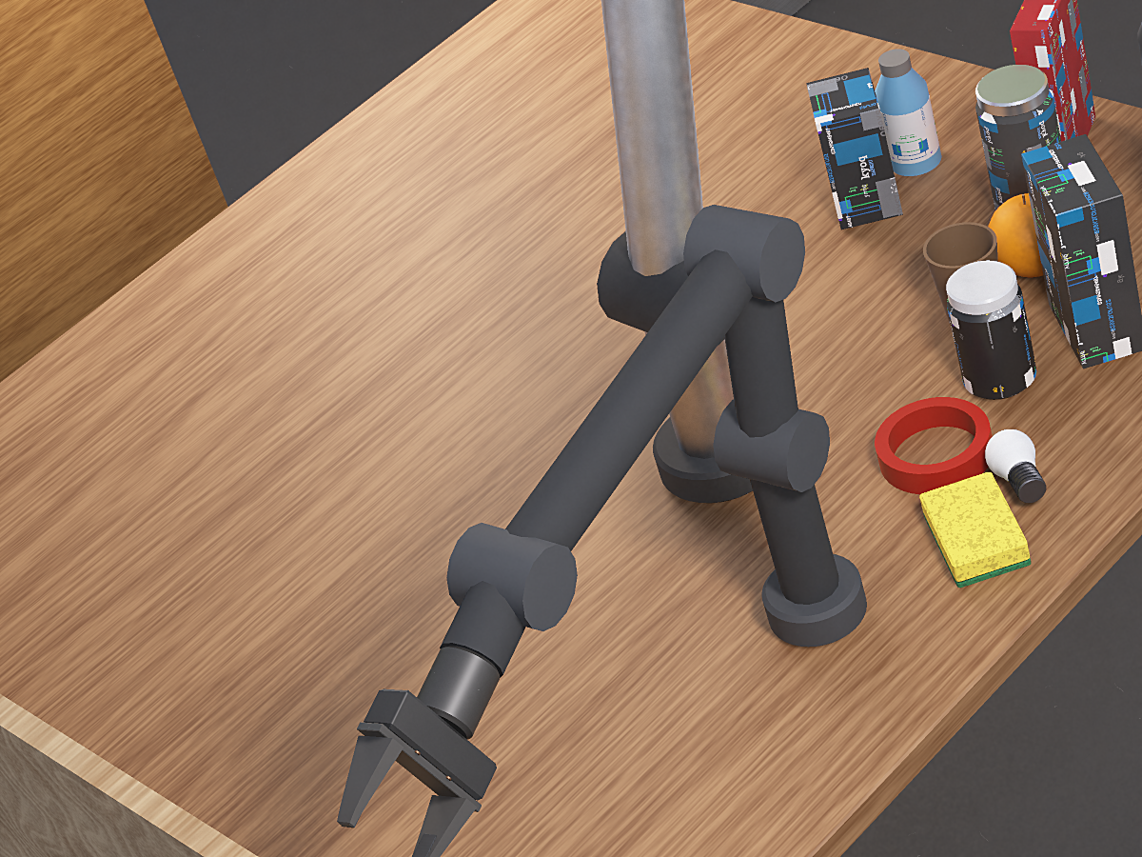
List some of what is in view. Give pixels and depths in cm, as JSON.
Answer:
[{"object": "jar", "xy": [1014, 125], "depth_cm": 249.9}]

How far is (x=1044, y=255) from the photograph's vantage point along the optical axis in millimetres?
2426

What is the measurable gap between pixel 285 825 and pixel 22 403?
73.3cm

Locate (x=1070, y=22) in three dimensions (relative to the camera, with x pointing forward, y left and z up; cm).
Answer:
(259.1, -47.2, 38.4)

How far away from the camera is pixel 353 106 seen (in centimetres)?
493.1

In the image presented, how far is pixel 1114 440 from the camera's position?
2.327 m

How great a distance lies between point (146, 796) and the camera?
6.045ft

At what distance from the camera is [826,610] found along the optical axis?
7.240 feet

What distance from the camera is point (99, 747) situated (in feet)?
7.730

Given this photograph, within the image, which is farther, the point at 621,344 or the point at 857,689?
the point at 621,344

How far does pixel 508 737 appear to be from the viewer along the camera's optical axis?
223.9cm

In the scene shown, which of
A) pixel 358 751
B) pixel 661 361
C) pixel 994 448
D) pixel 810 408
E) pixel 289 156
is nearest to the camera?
pixel 358 751

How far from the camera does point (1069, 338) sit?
7.974 ft

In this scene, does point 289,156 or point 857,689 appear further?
point 289,156

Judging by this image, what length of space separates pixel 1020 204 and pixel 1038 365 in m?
0.162

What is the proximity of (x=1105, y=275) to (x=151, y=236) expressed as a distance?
200.0 centimetres

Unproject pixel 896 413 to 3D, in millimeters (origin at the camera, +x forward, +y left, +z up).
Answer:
(2388, -284, 13)

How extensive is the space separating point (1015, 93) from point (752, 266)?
0.586 metres
